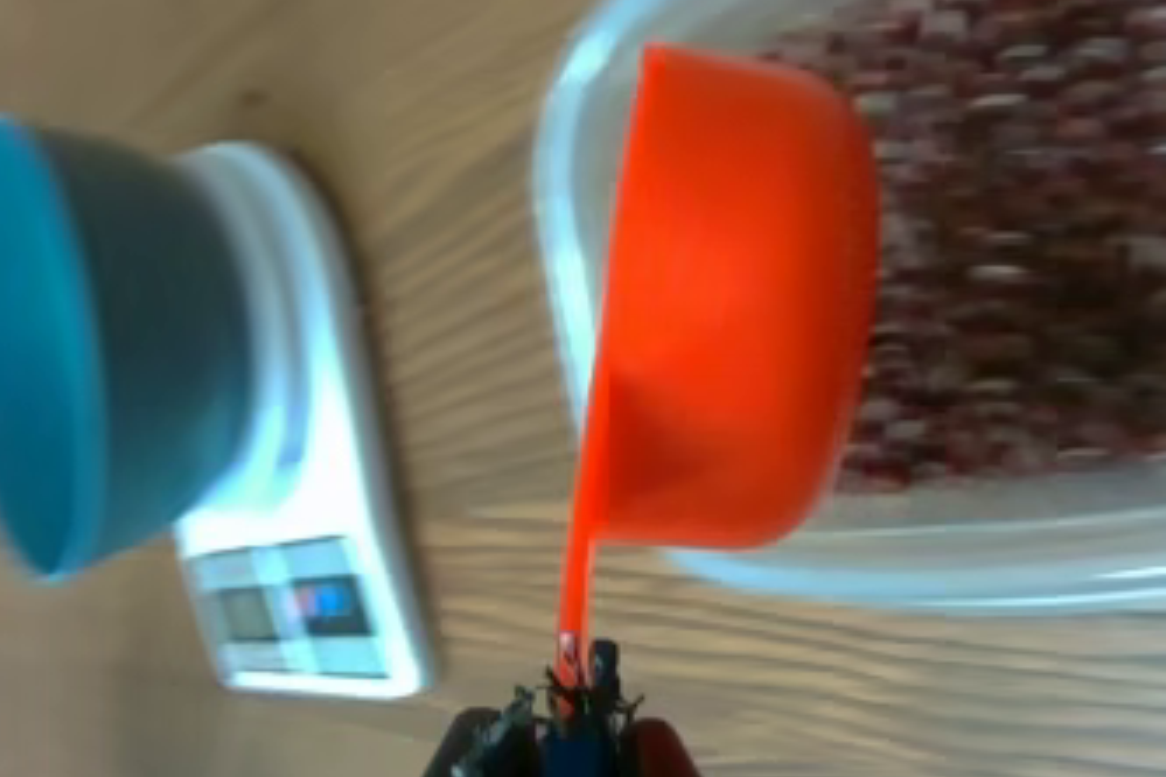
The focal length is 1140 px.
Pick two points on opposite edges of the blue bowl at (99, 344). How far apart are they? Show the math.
Actual size ≈ 13.8 cm
Edges: (68, 133), (127, 545)
Apparent size = √((127 - 68)² + (545 - 133)²) = 416 px
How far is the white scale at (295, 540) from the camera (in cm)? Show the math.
Actual size ≈ 21.4 cm
Edges: (211, 145), (321, 690)
Apparent size = √((321 - 211)² + (690 - 145)²) = 556 px
Distance from the camera = focal length · actual size / apparent size = 1140 · 21.4 / 556 = 43.9 cm
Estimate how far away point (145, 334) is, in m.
0.357
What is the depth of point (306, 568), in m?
0.432
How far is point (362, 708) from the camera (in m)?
0.453
